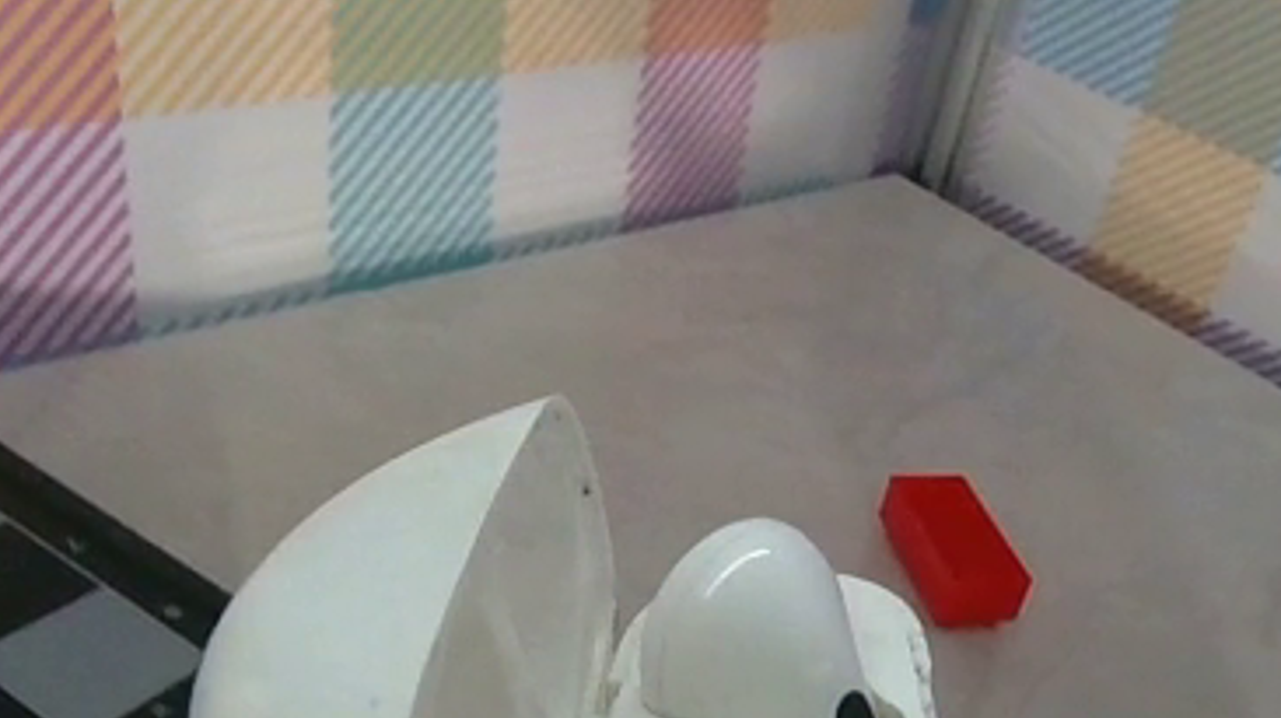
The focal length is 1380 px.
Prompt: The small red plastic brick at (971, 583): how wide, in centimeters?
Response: A gripper closing on the small red plastic brick at (971, 583) needs an opening of about 3.7 cm.

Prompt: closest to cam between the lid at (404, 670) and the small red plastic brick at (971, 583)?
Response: Looking at the lid at (404, 670) and the small red plastic brick at (971, 583), the camera sits closer to the lid.

